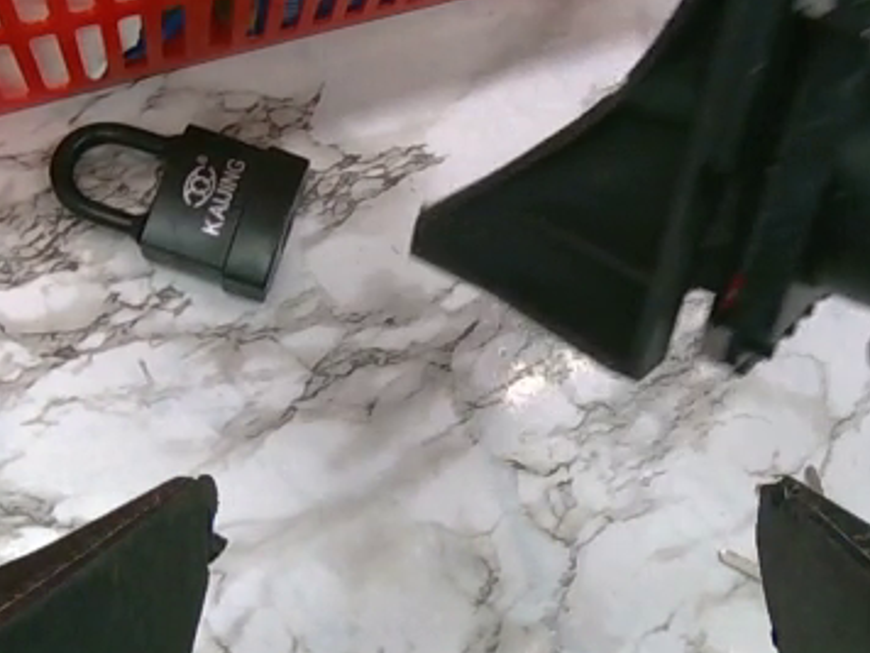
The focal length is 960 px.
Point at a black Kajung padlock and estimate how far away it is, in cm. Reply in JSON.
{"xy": [228, 194], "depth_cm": 34.9}
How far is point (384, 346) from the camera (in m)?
0.384
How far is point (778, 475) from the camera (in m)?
0.429
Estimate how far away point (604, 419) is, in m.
0.408
